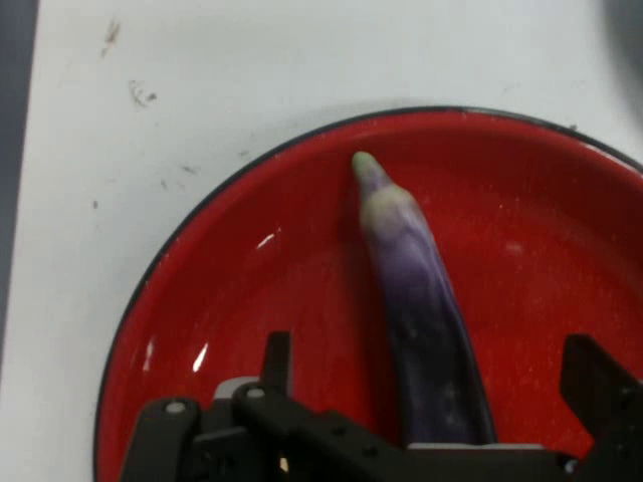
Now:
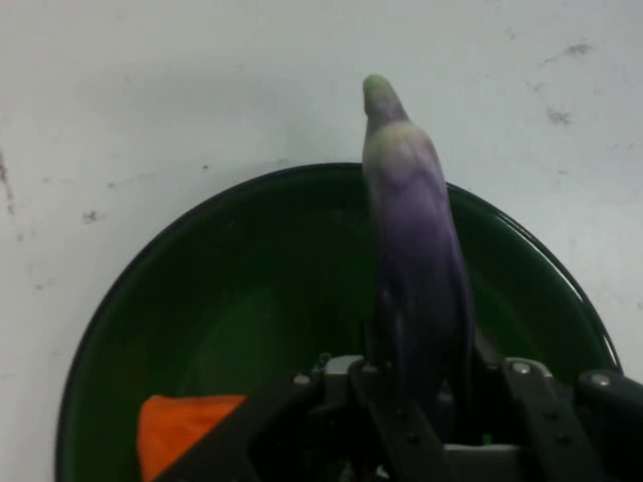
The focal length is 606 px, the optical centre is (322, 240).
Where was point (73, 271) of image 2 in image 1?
out of view
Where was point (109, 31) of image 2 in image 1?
out of view
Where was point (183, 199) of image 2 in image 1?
out of view
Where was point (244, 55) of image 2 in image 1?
out of view
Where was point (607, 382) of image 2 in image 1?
out of view
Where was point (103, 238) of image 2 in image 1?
out of view
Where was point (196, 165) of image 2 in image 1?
out of view
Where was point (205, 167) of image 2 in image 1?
out of view
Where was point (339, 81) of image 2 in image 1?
out of view
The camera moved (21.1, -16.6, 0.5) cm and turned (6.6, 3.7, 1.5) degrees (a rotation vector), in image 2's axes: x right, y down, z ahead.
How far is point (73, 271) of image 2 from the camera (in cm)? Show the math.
Match in image 1: out of view, so can't triangulate
Depth by eye ≈ 29.6 cm
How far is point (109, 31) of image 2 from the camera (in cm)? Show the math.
Match in image 1: out of view, so can't triangulate
Depth by eye ≈ 33.4 cm
